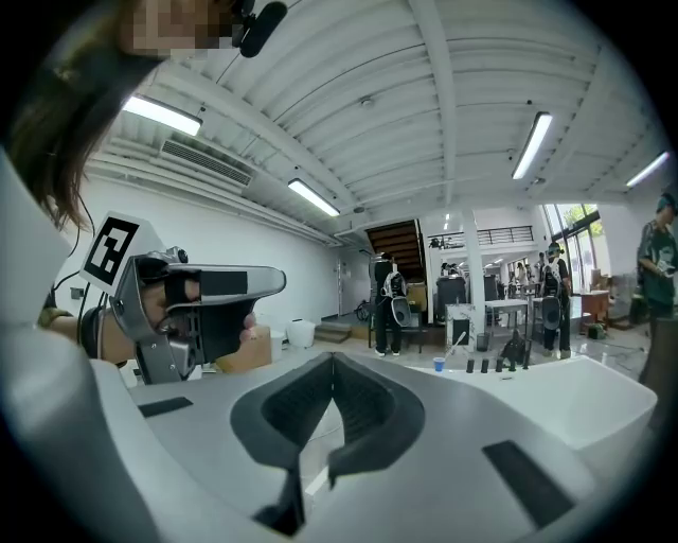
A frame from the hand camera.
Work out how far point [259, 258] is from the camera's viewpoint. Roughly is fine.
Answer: About 2.7 m
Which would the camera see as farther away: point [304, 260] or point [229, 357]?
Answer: Point [304, 260]
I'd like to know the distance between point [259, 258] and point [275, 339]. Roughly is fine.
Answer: About 1.4 m
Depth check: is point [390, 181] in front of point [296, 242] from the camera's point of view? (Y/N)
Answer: Y
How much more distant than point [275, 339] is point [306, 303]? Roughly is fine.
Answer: About 1.4 m
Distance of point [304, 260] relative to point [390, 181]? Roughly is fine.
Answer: About 2.5 m
